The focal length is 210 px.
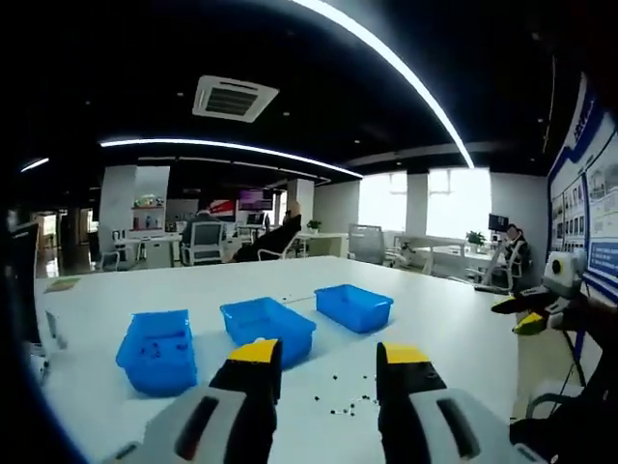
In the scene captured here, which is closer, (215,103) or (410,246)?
(215,103)

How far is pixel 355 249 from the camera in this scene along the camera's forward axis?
7.642 feet

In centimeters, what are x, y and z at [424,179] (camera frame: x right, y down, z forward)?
(243.8, -174.2, 429.8)

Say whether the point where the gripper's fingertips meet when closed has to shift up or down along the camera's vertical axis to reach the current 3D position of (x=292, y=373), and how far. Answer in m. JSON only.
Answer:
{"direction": "down", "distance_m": 0.132}

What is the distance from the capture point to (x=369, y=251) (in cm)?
234.0

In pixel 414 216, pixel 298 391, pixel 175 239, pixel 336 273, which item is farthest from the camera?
pixel 414 216

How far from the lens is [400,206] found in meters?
4.748

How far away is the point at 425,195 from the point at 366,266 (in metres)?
4.173

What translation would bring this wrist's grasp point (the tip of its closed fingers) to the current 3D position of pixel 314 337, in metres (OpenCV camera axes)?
(-0.016, 0.118, 0.248)

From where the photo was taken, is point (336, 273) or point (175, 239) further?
point (175, 239)

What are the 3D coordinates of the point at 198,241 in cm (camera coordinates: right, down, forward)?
(-157.5, -12.7, 221.2)

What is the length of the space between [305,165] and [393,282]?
4.564 meters

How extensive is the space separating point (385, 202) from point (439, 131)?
2562 millimetres

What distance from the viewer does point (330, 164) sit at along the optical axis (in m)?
4.485

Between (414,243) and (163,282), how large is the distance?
4.861m

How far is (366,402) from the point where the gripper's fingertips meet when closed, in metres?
0.174

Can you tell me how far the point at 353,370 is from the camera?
275 mm

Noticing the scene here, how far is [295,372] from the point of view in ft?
0.873

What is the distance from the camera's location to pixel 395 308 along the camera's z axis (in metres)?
0.522

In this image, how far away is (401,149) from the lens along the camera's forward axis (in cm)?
347.0

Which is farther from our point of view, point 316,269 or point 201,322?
point 316,269

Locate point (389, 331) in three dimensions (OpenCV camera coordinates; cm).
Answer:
(14.2, 17.2, 40.2)

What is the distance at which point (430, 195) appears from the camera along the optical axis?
4268mm

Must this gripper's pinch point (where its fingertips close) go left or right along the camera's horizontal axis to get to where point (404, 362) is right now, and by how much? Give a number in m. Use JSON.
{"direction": "right", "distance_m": 0.038}

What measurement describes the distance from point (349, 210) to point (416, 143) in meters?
2.633

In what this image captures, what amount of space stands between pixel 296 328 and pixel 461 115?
3.279m

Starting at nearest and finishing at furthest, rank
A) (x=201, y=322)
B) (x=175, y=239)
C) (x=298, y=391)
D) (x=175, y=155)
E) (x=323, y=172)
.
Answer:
(x=298, y=391) → (x=201, y=322) → (x=175, y=239) → (x=175, y=155) → (x=323, y=172)
